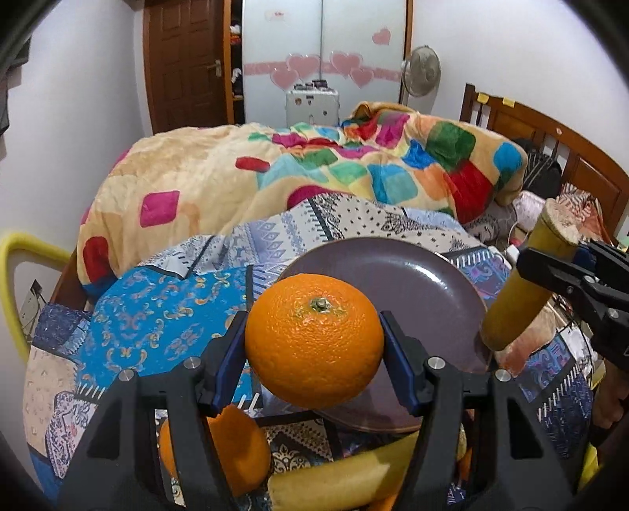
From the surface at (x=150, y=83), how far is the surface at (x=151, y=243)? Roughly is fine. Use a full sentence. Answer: The direct distance between the surface at (x=150, y=83) and the surface at (x=151, y=243) works out to 243 cm.
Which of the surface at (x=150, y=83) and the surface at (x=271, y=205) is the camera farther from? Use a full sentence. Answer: In this photo, of the surface at (x=150, y=83) and the surface at (x=271, y=205), the more distant one is the surface at (x=150, y=83).
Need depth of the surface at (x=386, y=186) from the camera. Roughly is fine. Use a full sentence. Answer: Along the camera's viewing axis, the surface at (x=386, y=186) is 51 cm out.
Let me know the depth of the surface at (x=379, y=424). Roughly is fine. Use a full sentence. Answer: In this image, the depth of the surface at (x=379, y=424) is roughly 12 cm.
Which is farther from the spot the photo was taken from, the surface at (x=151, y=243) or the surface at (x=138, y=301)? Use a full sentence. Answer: When the surface at (x=151, y=243) and the surface at (x=138, y=301) are compared by camera distance, the farther is the surface at (x=151, y=243).
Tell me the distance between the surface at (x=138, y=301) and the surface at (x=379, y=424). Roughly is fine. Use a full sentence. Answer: In the real scene, the surface at (x=138, y=301) and the surface at (x=379, y=424) are separated by 25 cm, point to point.
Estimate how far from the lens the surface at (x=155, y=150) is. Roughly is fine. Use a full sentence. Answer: The distance between the lens and the surface at (x=155, y=150) is 49 cm.
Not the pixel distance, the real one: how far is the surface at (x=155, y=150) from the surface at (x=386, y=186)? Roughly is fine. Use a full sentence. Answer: The surface at (x=386, y=186) lies at a distance from the surface at (x=155, y=150) of about 59 cm.
